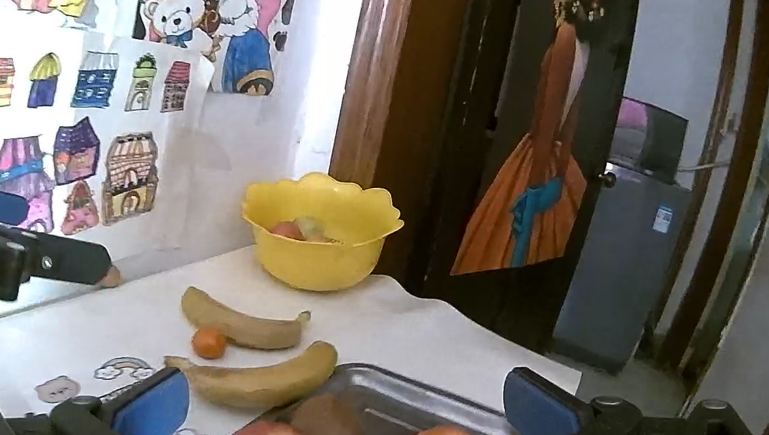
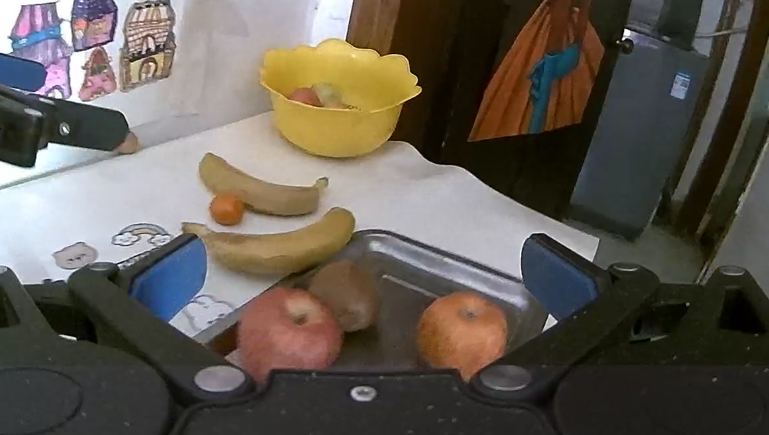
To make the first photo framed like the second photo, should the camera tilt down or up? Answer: Down.
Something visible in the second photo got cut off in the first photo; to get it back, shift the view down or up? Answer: Down.
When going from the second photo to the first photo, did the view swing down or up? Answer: Up.
